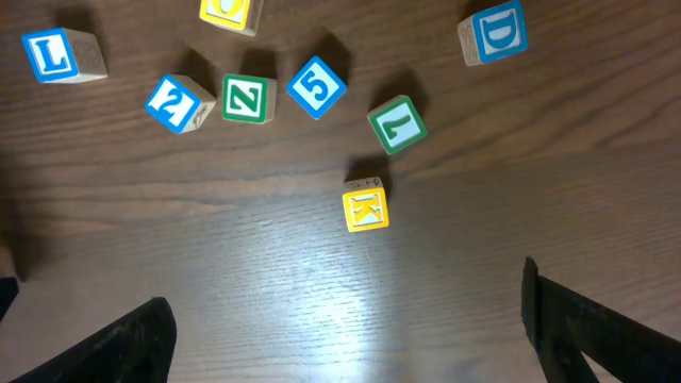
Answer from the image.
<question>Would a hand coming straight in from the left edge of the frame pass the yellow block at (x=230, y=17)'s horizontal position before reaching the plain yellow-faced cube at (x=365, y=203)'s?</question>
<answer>Yes</answer>
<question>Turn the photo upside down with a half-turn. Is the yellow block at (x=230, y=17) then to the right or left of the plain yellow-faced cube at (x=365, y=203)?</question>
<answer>Right</answer>
